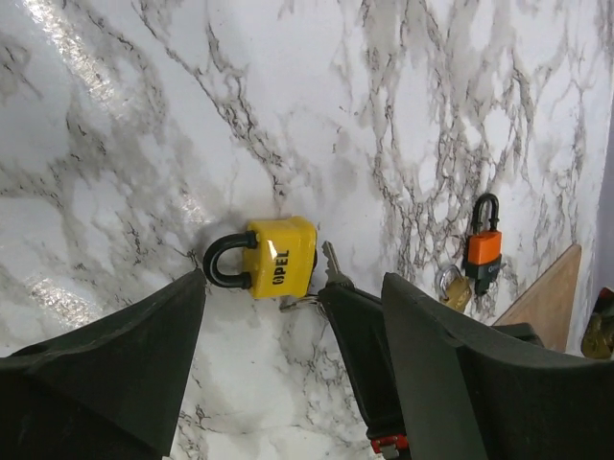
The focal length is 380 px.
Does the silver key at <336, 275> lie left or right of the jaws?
Right
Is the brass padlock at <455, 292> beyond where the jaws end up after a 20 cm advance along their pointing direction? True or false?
False
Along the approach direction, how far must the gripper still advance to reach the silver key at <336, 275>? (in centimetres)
5.2 cm
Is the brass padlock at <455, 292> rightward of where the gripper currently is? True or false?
True
